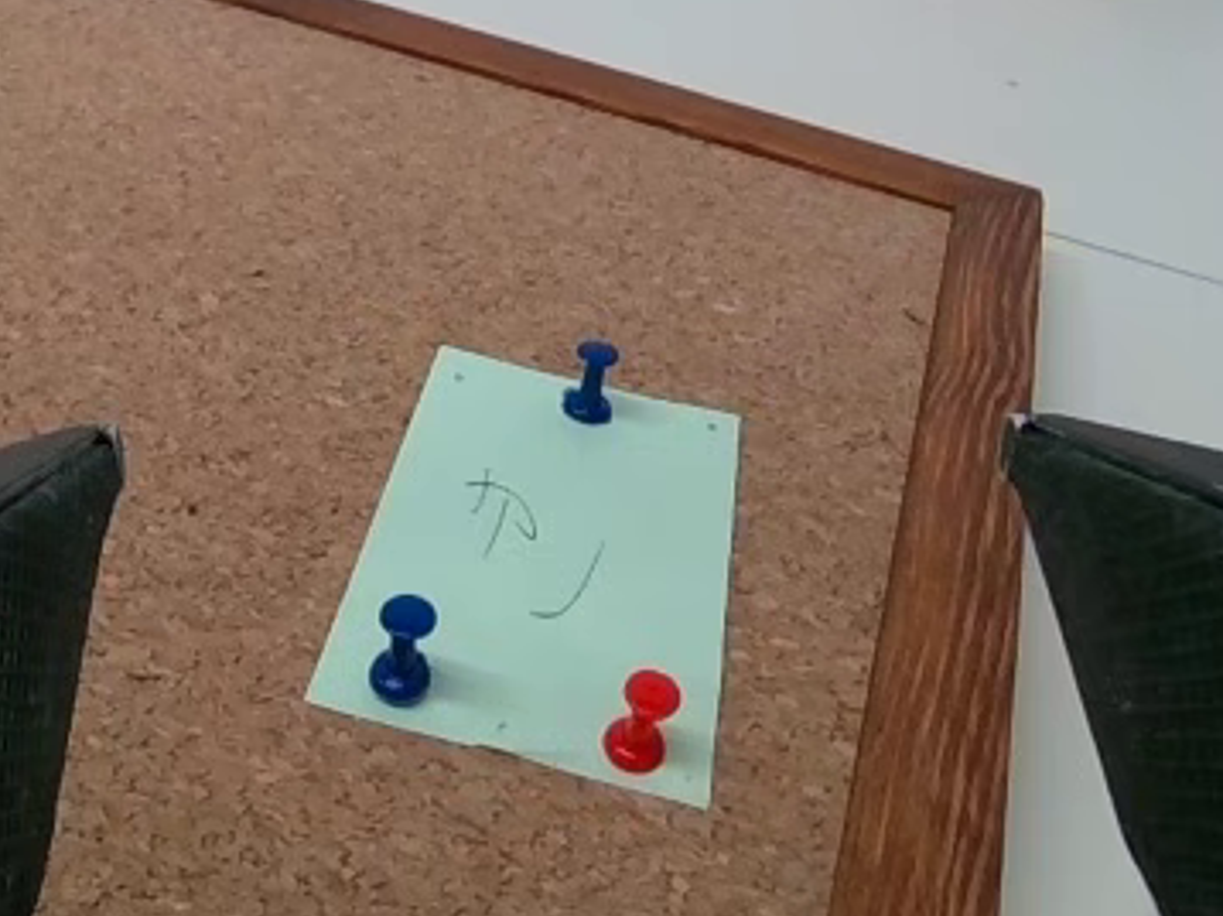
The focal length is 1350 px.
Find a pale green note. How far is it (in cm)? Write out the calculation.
Position in the image: (565, 541)
Opposite edges: (375, 525), (723, 612)
Size in pixels = sqrt((723 - 375)^2 + (612 - 525)^2) = 359 px
Real size ≈ 5.0 cm
Depth = focal length * real size / size in pixels = 1350 * 5.0 / 359 = 18.8 cm
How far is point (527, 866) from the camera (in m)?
0.153
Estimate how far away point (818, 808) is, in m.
0.163
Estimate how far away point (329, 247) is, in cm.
24.8
